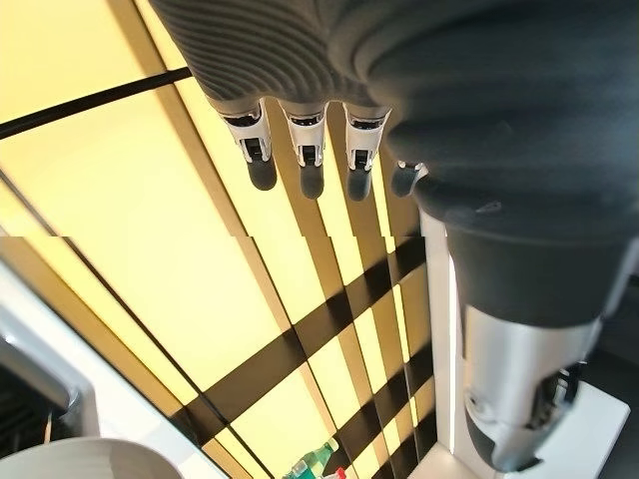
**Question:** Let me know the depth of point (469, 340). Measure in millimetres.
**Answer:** 95

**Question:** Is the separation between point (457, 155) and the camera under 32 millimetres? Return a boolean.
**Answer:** false

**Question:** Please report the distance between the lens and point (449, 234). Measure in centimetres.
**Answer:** 7.8

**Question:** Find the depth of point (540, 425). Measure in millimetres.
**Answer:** 99

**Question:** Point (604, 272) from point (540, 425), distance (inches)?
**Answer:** 2.4

